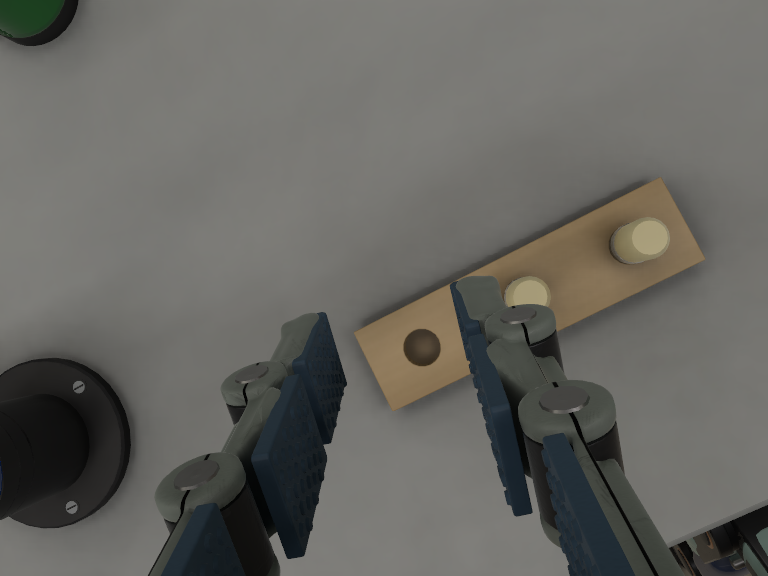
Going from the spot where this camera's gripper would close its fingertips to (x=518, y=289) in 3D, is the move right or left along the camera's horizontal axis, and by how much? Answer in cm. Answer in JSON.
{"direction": "right", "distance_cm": 4.9}

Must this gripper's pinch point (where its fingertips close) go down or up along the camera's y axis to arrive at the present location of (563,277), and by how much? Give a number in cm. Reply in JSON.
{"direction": "up", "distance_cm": 2.5}

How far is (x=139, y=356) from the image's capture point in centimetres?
32.0

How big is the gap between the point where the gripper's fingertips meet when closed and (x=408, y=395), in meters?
0.122

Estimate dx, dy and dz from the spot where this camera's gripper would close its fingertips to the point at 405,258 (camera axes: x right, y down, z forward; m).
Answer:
(0.007, -0.034, 0.134)

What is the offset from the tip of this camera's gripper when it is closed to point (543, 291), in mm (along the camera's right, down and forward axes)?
(59, -19, 81)

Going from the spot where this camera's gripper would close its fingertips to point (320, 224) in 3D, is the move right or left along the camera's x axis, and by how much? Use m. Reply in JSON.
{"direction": "left", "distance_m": 0.034}

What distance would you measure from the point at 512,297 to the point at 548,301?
0.014 meters

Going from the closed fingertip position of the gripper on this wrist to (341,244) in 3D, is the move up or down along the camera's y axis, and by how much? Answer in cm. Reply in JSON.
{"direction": "up", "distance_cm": 4.1}

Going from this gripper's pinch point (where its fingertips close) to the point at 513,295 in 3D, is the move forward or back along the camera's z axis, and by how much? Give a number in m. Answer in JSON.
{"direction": "forward", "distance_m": 0.082}

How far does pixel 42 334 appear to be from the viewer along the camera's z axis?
0.328 metres

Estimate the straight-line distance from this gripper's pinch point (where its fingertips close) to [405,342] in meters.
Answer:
0.126

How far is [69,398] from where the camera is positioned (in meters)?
0.317

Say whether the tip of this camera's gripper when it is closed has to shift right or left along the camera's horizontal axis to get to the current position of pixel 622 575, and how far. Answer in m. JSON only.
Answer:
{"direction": "right", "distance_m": 0.024}

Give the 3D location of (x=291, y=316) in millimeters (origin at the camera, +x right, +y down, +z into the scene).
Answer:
(-45, 14, 310)

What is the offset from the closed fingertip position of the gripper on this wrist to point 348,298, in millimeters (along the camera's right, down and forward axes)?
(-20, -15, 138)

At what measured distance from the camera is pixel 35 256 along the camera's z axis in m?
0.329

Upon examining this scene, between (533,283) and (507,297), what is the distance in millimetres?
14

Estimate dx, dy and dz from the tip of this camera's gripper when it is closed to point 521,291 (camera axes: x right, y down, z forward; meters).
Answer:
(0.050, -0.019, 0.082)
